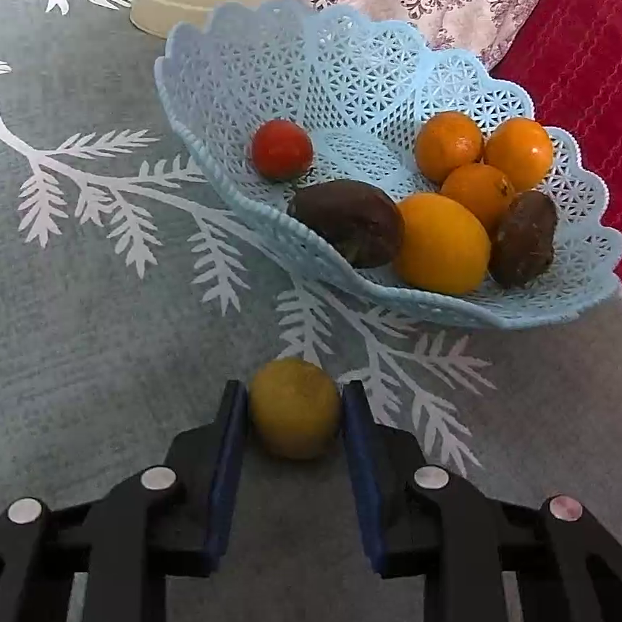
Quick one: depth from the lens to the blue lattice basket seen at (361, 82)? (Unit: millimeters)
244 millimeters
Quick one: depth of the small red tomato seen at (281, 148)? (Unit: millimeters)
183 millimeters
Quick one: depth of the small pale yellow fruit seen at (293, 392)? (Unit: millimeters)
112 millimeters
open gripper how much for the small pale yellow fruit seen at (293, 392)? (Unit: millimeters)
23 millimeters
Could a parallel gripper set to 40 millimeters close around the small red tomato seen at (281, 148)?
Yes
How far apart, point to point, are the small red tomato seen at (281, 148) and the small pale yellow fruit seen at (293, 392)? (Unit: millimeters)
112 millimeters
